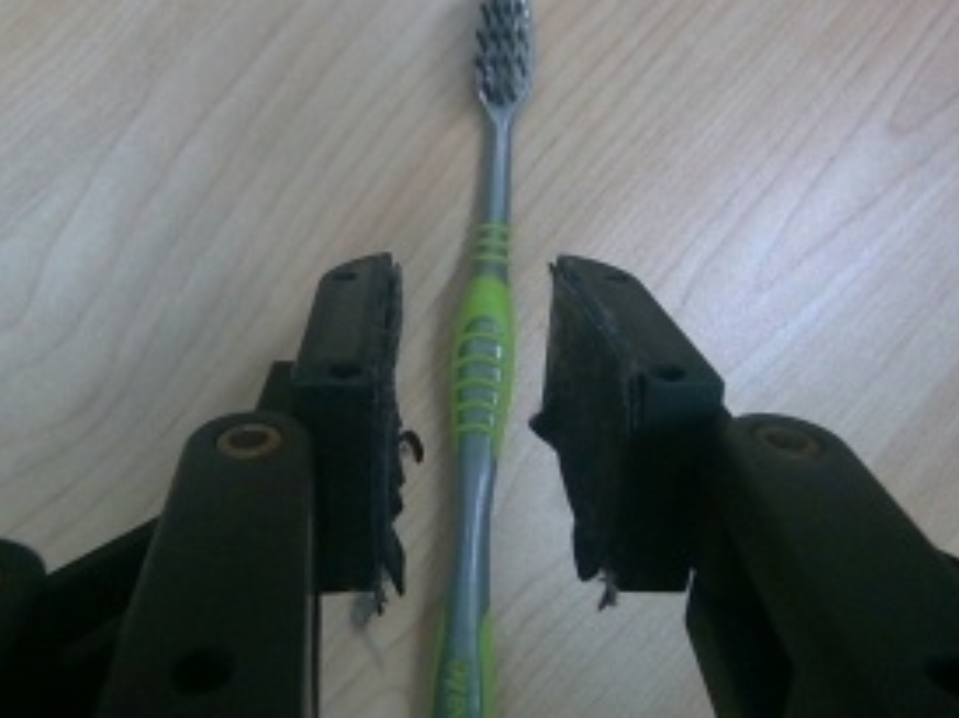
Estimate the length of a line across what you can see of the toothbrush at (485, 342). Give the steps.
Physical size: about 1.2 cm
Edges: (457, 340), (513, 344)
Size in the image = sqrt((513 - 457)^2 + (344 - 340)^2) = 56 px
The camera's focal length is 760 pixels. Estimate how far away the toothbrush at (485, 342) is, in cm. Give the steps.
Distance = focal length * physical size / size in the image = 760 * 1.2 / 56 = 16.3 cm
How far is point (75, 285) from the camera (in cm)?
17.0
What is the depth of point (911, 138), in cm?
17.8
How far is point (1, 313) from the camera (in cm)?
16.9
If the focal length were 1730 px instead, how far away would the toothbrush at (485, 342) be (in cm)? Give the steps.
Distance = focal length * physical size / size in the image = 1730 * 1.2 / 56 = 37.1 cm
